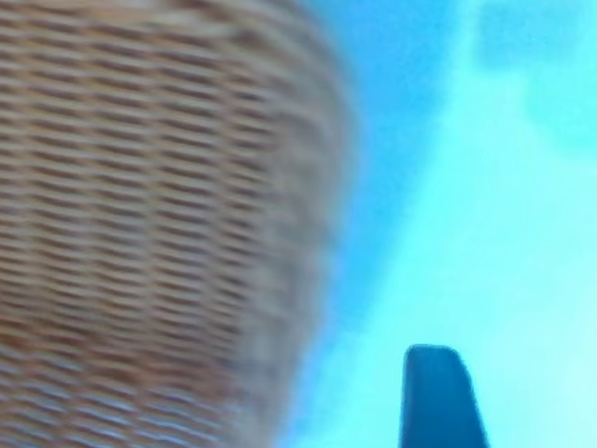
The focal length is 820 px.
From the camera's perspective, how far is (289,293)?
0.894ft

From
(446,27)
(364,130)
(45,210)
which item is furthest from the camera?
(45,210)

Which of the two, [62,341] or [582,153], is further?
[62,341]

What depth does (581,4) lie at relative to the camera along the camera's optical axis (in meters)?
0.208

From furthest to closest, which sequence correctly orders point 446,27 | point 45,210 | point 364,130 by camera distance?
point 45,210, point 364,130, point 446,27

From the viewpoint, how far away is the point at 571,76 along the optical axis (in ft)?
0.711

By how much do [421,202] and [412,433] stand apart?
0.151m

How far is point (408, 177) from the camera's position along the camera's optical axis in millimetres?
244

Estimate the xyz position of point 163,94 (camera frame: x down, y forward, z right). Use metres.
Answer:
(-0.038, 0.239, -0.040)

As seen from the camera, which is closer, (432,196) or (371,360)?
(432,196)

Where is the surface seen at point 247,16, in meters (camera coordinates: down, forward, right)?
(-0.056, 0.220, -0.014)

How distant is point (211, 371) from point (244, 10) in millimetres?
126

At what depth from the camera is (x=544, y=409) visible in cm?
26.7

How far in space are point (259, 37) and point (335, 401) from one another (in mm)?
134

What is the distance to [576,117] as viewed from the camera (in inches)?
8.71

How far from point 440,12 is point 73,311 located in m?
0.159

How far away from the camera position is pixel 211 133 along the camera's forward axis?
242 mm

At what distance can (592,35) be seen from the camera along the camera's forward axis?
210 mm

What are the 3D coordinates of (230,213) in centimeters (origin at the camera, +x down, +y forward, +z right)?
(-0.3, 25.3, -2.1)

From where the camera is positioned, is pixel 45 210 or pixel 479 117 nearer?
pixel 479 117

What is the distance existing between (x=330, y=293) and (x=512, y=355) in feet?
0.196

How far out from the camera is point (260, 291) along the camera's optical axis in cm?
26.7

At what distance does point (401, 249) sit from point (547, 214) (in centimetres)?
4.5
